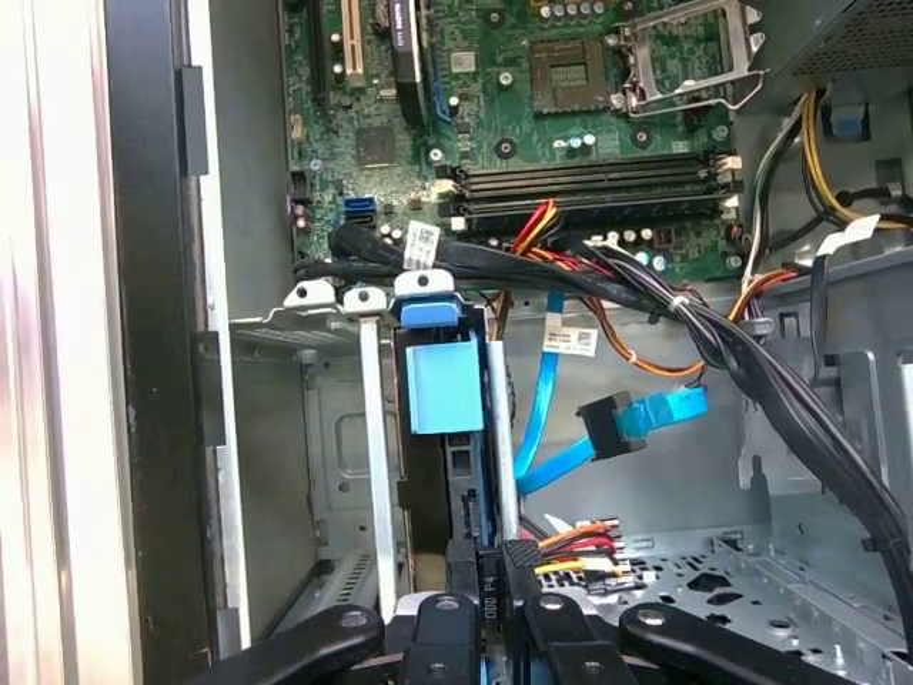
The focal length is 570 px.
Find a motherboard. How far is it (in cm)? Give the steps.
Pixel: (454, 114)
Endpoints: (288, 140), (731, 140)
Apparent size = 731 - 288 = 443 px
True size ~ 24.3 cm
Depth = focal length * true size / apparent size = 570 * 24.3 / 443 = 31.3 cm
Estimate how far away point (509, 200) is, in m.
0.304
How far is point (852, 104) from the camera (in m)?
0.317
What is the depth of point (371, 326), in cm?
17.0
